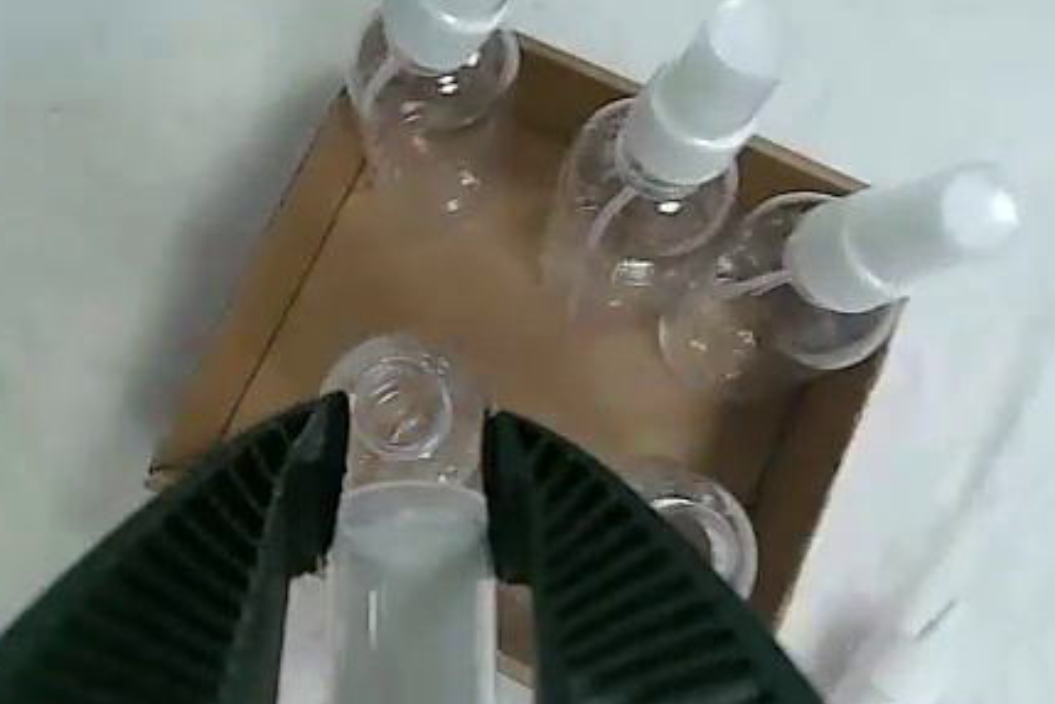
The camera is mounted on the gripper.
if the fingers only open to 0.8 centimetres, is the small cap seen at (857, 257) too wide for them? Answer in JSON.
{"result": true}

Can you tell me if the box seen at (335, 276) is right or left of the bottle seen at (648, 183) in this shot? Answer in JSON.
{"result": "left"}

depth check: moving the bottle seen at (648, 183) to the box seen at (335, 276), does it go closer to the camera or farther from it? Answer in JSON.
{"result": "farther"}

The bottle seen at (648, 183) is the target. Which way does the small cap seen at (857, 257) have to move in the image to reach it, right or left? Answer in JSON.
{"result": "left"}

